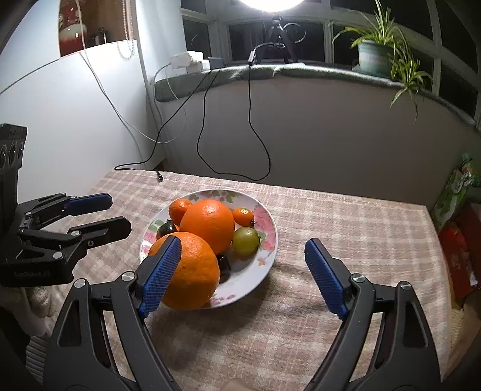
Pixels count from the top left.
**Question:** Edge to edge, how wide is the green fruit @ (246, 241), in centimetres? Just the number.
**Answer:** 3.2

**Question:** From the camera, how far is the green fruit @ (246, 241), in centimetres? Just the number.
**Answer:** 20.8

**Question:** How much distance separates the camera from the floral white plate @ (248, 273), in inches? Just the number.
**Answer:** 7.5

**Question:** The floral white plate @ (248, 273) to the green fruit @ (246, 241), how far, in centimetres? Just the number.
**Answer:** 3.8

